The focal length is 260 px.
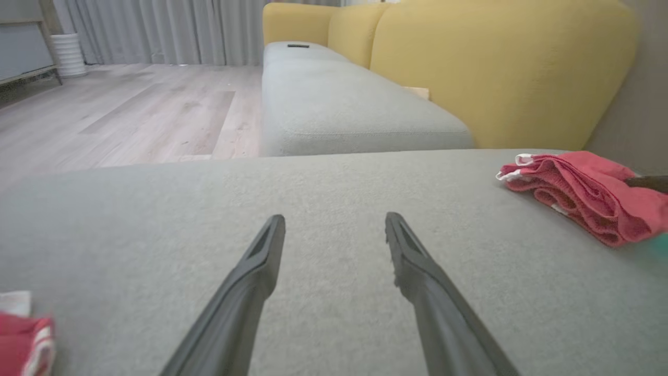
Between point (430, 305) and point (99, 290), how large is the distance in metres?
0.23

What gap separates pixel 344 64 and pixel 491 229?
4.133 ft

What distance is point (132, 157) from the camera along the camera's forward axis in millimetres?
1114

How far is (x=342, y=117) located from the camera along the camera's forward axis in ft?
2.08

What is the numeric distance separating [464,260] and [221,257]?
20.9cm

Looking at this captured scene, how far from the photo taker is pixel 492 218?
0.902ft

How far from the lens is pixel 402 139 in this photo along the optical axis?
637mm

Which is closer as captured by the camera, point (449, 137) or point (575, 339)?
point (575, 339)

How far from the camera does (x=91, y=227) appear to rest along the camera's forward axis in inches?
9.19

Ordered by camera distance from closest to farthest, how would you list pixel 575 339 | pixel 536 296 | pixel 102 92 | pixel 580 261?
pixel 575 339
pixel 536 296
pixel 580 261
pixel 102 92

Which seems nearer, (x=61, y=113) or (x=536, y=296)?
(x=536, y=296)

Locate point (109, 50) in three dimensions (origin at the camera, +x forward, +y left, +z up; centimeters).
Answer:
(287.1, 265.7, 176.1)

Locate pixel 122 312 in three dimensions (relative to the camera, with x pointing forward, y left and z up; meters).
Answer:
(0.169, 0.145, -0.078)

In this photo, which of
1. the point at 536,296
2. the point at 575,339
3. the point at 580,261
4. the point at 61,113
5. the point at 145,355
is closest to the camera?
the point at 145,355

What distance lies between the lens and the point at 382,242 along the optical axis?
23.4 centimetres

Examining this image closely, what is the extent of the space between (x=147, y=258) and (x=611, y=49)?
0.95 m

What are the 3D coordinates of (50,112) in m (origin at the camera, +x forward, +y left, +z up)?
(1.529, 1.818, 0.558)

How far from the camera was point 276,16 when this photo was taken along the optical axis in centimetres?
236.5

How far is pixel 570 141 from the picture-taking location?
67.1 centimetres

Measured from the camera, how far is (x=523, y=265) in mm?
223

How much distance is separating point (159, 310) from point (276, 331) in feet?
0.27

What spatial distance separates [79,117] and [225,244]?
6.516 ft

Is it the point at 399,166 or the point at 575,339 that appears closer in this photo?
the point at 575,339
